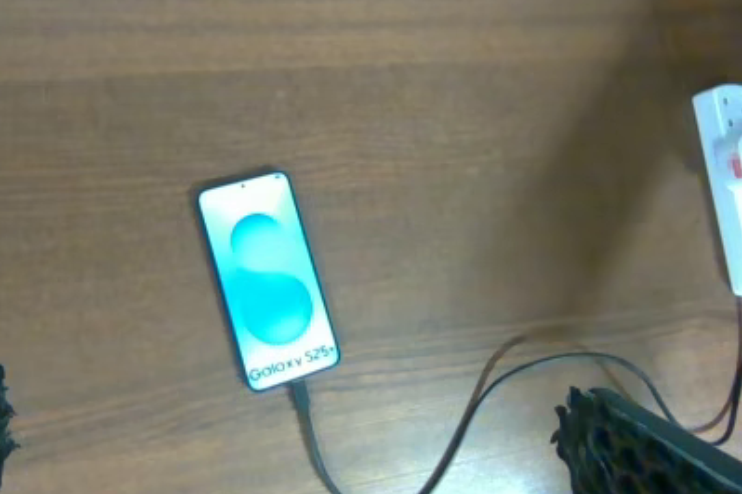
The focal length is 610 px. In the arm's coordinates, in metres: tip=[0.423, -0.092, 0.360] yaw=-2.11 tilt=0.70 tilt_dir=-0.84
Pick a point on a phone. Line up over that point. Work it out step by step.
Phone: pixel (278, 311)
Where the gripper would land: (172, 345)
Error right in the image ≈ 0.077 m
Error up in the image ≈ 0.026 m
Image right, in the arm's axes = (cos(yaw), sin(yaw)) = (cos(-2.11), sin(-2.11)) = (-0.513, -0.858)
Image up, in the arm's axes = (-sin(yaw), cos(yaw)) = (0.858, -0.513)
Move = error right × image right + error up × image up = 0.077 × (-0.513, -0.858) + 0.026 × (0.858, -0.513) = (-0.017, -0.079) m
Goal = tip + move = (0.423, -0.092) + (-0.017, -0.079) = (0.406, -0.171) m
Length of the move = √((-0.017)² + (-0.079)²) = 0.081 m
Already lined up (within 0.02 m)? 0.081 ≥ 0.02, so no
